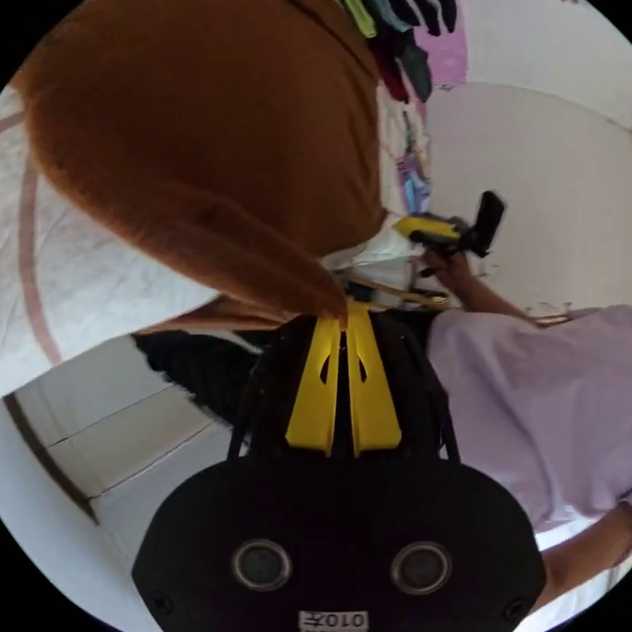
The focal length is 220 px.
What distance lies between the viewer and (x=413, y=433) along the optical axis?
61 mm

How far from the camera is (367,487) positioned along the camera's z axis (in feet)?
0.148

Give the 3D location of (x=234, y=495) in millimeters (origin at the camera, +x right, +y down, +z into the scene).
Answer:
(-22, 45, 44)

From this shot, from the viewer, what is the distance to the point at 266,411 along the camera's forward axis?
0.071 metres

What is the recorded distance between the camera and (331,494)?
0.146 ft

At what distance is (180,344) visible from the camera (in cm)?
58.1

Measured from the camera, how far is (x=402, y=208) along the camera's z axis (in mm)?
861

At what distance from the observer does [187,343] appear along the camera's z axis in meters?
0.580

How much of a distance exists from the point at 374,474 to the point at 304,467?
18 mm

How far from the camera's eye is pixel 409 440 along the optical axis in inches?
2.36

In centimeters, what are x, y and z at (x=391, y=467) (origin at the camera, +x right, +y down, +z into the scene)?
(1.9, 4.0, 4.9)

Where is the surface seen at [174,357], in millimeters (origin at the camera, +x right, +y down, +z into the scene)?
(-397, 117, 560)

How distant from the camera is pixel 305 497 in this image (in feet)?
0.146
